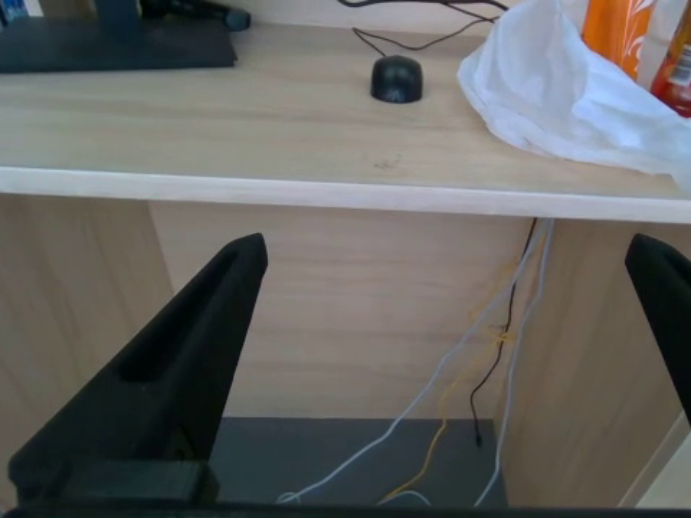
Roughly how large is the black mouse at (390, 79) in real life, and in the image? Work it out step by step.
True size ≈ 4.8 cm
Edges: (372, 79), (422, 79)
Apparent size = 422 - 372 = 50 px
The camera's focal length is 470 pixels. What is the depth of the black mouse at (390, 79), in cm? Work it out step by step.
Depth = focal length * true size / apparent size = 470 * 4.8 / 50 = 45.1 cm
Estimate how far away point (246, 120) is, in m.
0.387
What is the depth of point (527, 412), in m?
0.980
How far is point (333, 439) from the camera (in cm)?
118.0
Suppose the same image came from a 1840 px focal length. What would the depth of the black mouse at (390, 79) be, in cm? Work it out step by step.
Depth = focal length * true size / apparent size = 1840 * 4.8 / 50 = 176.6 cm
